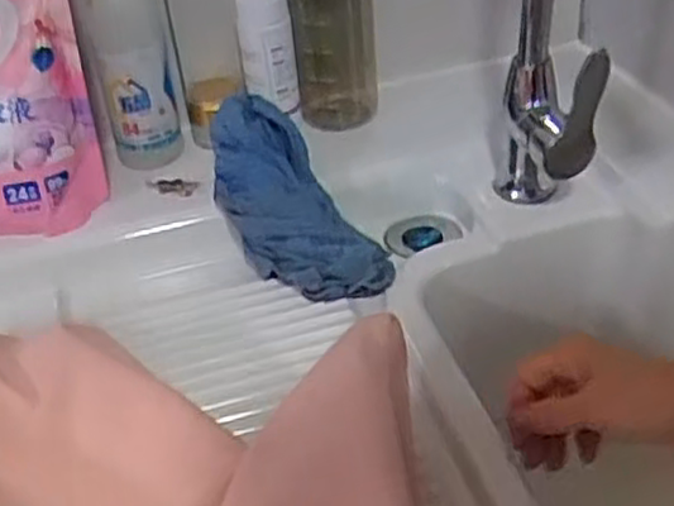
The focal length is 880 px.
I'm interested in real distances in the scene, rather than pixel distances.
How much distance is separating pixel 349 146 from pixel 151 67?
7.36 inches

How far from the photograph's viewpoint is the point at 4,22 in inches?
25.16

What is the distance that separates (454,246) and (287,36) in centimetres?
23.6

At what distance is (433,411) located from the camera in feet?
1.90

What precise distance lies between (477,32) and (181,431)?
0.52 m

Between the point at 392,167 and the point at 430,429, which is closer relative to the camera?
the point at 430,429

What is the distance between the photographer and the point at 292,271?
2.204ft

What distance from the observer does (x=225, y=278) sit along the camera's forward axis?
2.451 feet

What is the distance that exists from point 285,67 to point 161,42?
112 millimetres

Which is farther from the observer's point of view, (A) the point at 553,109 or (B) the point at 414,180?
(B) the point at 414,180

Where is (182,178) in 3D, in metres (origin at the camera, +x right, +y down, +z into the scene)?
(-0.135, -0.065, 0.758)

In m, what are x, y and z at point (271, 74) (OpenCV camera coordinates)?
(-0.058, -0.158, 0.768)

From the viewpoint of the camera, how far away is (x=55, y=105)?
2.180 feet

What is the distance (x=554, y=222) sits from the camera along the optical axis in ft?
2.32

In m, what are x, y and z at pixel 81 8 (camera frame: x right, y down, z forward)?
(-0.200, -0.192, 0.671)

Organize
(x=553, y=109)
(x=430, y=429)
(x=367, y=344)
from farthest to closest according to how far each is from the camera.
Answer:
(x=553, y=109) > (x=430, y=429) > (x=367, y=344)

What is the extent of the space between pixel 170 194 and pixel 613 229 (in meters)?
0.36

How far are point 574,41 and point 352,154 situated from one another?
0.930ft

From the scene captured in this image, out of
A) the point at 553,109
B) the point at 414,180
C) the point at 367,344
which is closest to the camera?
the point at 367,344

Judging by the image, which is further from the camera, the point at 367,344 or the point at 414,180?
the point at 414,180

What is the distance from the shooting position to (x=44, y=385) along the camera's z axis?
522 millimetres

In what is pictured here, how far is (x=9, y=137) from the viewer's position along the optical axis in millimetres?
661

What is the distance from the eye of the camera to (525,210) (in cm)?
71.7
